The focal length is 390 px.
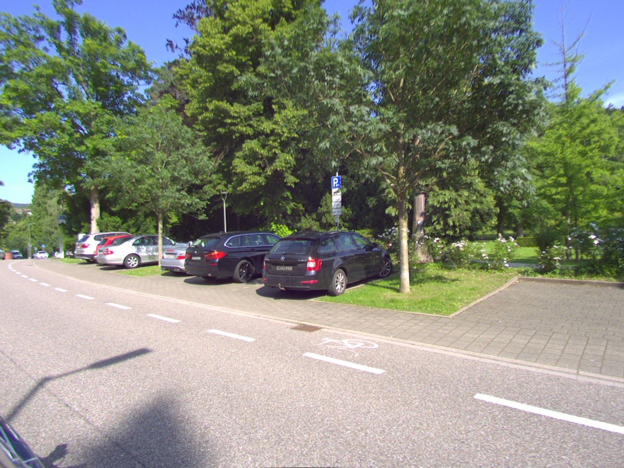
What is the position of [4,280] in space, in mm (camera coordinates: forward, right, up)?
(15095, -12052, -1767)

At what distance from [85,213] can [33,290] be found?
2235 cm

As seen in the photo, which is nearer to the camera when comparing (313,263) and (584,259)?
(313,263)

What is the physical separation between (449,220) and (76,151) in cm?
2321

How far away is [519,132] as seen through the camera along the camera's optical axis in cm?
638

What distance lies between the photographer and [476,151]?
7.39 meters

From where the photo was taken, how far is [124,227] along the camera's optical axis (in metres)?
29.2

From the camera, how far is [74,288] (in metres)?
12.1

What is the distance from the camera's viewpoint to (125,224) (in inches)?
1198

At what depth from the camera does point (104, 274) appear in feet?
52.7

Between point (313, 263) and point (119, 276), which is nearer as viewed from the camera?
point (313, 263)

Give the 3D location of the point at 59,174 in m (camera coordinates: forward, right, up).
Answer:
(28.23, -18.46, 4.26)

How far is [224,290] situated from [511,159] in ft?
24.2

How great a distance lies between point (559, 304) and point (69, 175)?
3191cm

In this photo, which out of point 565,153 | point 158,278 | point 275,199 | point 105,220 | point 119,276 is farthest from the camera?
point 105,220

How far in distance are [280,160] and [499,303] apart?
16.5 metres

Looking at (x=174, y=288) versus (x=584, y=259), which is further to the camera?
(x=174, y=288)

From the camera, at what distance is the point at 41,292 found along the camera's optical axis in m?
11.3

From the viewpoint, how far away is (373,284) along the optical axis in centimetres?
1013

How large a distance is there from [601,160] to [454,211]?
9.24 metres

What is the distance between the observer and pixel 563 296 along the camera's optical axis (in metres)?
7.63

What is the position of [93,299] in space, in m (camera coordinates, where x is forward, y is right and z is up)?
(9.68, -5.46, -1.59)

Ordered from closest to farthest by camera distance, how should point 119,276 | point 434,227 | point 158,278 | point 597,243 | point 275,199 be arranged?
1. point 597,243
2. point 158,278
3. point 119,276
4. point 434,227
5. point 275,199
